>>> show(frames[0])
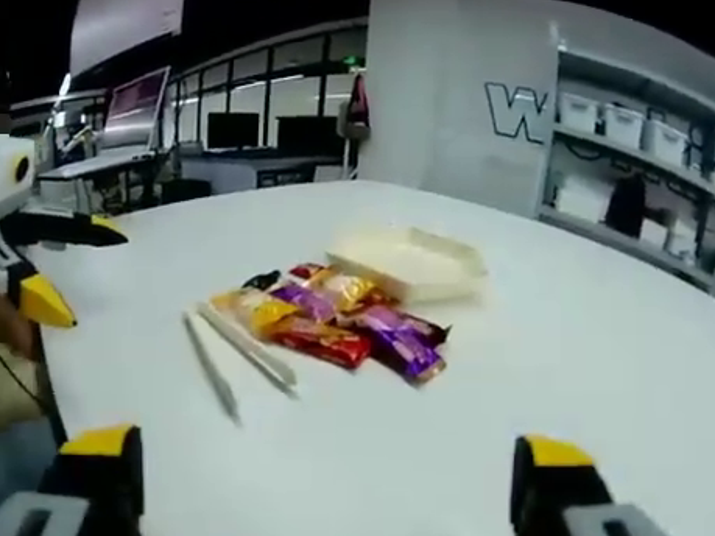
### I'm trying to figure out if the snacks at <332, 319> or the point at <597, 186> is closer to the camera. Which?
snacks at <332, 319>

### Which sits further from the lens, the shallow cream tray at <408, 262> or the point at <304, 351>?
shallow cream tray at <408, 262>

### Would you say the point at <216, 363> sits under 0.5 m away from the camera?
yes

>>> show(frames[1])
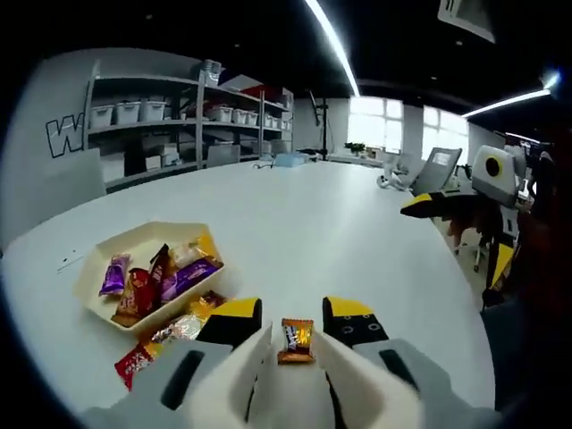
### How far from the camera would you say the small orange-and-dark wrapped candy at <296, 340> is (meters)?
0.118

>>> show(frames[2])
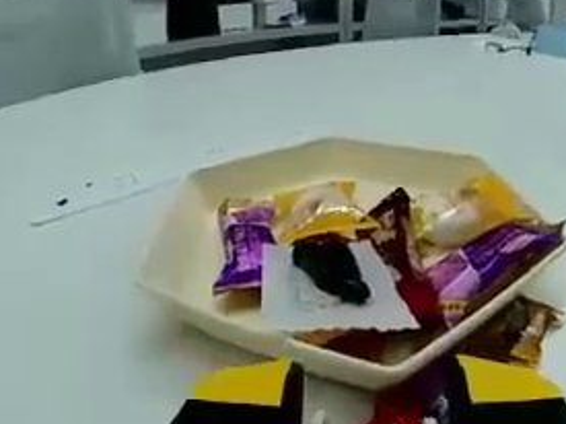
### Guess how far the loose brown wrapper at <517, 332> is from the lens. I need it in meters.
0.154

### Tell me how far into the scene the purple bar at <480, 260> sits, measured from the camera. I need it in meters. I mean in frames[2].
0.167

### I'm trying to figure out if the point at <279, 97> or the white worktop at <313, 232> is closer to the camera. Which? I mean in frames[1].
white worktop at <313, 232>

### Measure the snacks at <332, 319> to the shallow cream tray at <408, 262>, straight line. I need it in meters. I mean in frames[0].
0.199

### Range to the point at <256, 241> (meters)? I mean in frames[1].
0.282

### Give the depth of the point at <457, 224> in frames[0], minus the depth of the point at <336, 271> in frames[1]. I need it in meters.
0.510

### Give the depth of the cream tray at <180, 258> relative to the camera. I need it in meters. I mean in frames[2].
0.217

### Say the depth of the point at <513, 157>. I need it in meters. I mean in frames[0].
2.284

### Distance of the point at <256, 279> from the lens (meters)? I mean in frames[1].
0.202

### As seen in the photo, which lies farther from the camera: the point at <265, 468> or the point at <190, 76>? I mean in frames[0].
point at <190, 76>

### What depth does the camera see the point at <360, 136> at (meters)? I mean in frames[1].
4.919

